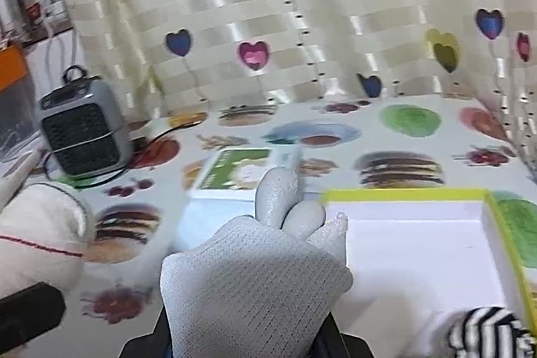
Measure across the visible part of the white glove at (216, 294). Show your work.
True size ≈ 4.9 cm
Opposite edges: (163, 261), (307, 352)
Size in pixels = √((307 − 163)² + (352 − 261)²) = 170 px
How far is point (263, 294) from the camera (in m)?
0.10
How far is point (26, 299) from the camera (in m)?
0.12
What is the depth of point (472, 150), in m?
0.39
